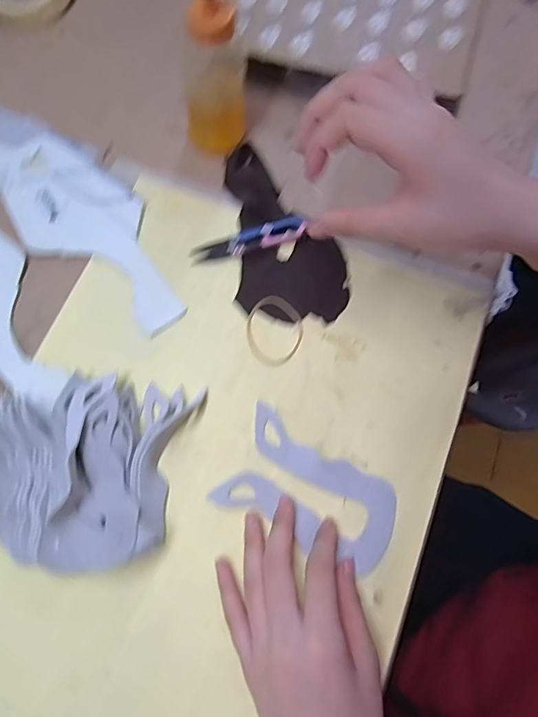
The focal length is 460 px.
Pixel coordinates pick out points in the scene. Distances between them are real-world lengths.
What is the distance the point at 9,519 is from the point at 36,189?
276 mm

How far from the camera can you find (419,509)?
1.056ft

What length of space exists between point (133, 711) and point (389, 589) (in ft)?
0.596

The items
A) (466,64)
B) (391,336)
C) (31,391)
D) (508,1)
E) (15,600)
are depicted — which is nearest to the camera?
(15,600)

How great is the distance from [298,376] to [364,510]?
10.6 cm

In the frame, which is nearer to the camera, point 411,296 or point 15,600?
point 15,600

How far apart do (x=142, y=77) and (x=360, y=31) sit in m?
0.219

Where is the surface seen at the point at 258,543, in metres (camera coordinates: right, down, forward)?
(-0.008, 0.123, 0.300)

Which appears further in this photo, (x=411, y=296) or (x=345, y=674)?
(x=411, y=296)

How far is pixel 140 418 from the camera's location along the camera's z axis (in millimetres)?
330

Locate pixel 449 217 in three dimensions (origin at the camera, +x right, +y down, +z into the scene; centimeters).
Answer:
(9.7, -7.7, 26.5)

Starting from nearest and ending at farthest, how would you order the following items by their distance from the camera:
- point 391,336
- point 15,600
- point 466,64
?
point 15,600 → point 391,336 → point 466,64

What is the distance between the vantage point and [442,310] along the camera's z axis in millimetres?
378

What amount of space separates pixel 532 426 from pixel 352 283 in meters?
0.523

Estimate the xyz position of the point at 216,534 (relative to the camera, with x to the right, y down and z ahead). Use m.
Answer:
(-0.037, 0.122, 0.310)

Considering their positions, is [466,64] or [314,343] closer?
[314,343]

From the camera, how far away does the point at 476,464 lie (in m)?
1.085

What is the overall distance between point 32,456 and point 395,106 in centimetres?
30.0

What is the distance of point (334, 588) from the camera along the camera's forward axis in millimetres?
278

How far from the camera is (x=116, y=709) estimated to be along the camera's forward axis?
275 mm

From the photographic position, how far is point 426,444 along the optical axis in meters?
0.341

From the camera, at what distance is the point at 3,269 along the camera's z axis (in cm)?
35.9

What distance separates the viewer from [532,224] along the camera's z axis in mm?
273
